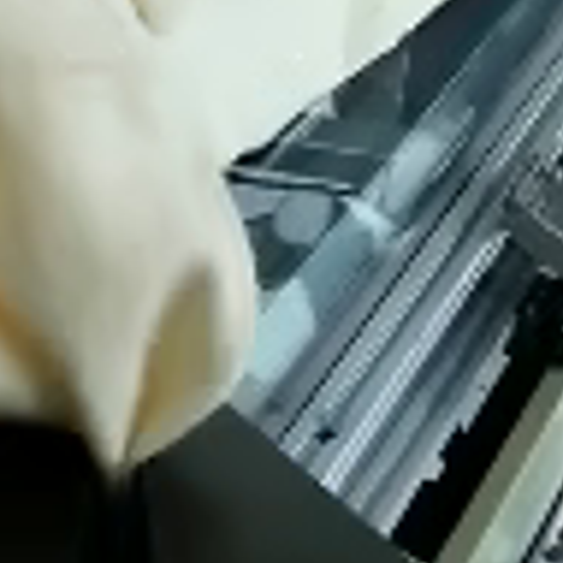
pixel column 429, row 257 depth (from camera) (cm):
53
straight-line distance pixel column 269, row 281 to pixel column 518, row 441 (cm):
44
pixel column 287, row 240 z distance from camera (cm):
39
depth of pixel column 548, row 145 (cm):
59
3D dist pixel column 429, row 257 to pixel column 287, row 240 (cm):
15
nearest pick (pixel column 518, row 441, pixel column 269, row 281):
pixel column 269, row 281
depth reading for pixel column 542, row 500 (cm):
85
